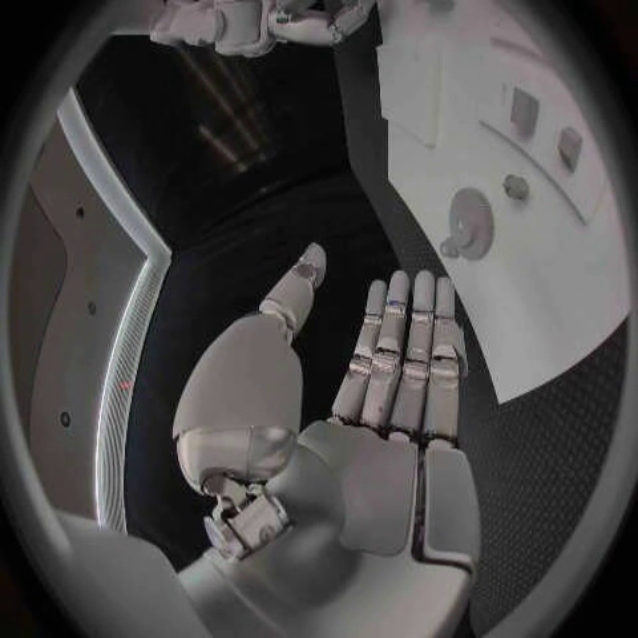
Measured from the camera, is the surface at (234, 307) farther than the surface at (431, 257)?
Answer:
Yes.
Please determine whether the surface at (180, 376) is closer to the camera than the surface at (277, 137).
Answer:
Yes.
What distance is the surface at (364, 230) from the camera at? Round it.
Answer:
104 centimeters.
